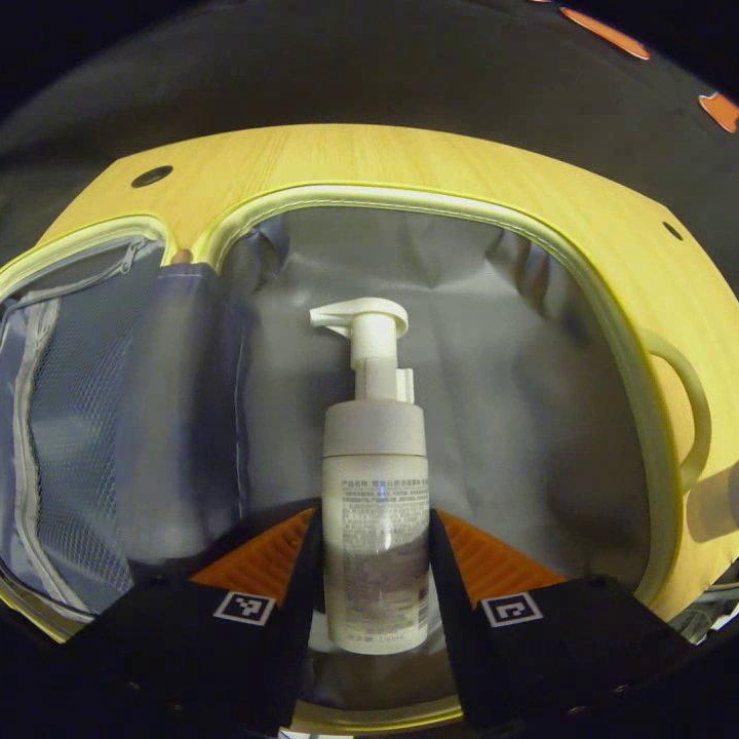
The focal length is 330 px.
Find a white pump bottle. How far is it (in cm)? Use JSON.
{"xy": [376, 463], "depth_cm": 12.0}
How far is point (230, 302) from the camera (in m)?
0.148
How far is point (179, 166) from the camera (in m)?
0.276
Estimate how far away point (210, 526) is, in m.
0.099
